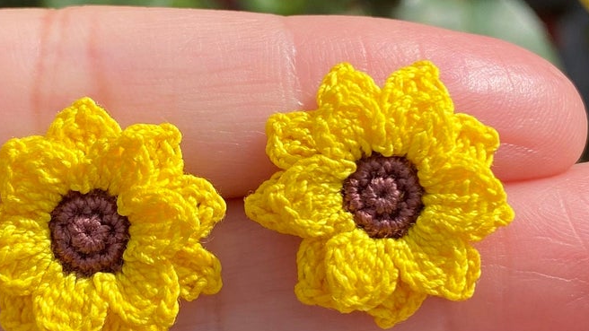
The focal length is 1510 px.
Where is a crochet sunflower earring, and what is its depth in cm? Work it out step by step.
Location: (96, 234)
Edge pixels: (10, 330), (179, 133)
Apparent size = √((179 - 10)² + (330 - 133)²) = 260 px
Real size ≈ 2.3 cm
Depth = focal length × real size / apparent size = 1510 × 2.3 / 260 = 13.4 cm
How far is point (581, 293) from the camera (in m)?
0.133
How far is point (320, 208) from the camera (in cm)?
13.4
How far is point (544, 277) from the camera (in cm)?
13.3
